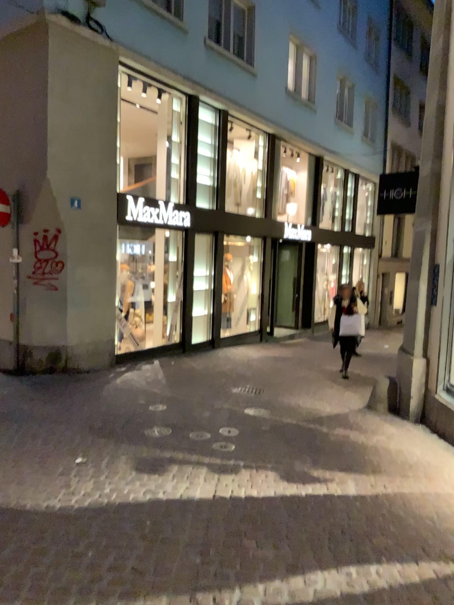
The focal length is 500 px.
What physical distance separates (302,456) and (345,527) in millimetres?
1229

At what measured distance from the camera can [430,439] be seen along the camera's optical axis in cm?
486

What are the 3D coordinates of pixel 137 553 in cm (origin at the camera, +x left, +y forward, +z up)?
(47, 265, -135)

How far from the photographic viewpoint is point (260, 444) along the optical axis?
453 centimetres

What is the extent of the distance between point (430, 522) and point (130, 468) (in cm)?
213

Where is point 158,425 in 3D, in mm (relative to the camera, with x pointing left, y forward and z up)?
(667, 4969, -1278)

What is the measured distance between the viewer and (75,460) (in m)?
3.94

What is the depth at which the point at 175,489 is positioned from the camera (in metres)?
3.50

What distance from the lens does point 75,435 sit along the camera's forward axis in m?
4.55

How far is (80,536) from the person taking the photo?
2.79 metres

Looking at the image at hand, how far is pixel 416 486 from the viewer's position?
3656 millimetres

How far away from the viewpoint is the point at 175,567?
8.28 feet

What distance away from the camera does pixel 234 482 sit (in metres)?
3.66

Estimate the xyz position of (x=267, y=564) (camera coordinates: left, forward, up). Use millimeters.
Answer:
(-211, 2588, -1382)
